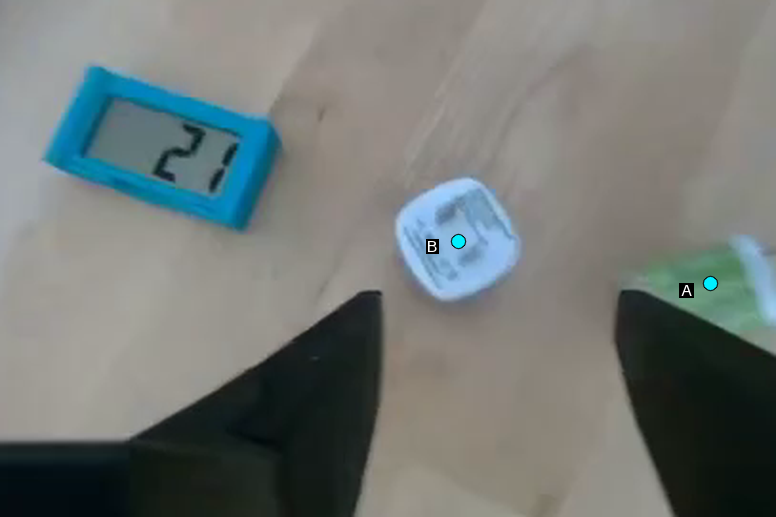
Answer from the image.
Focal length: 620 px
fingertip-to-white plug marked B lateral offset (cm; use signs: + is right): -0.5
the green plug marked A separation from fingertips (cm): 9.1
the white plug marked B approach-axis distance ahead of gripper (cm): 5.9
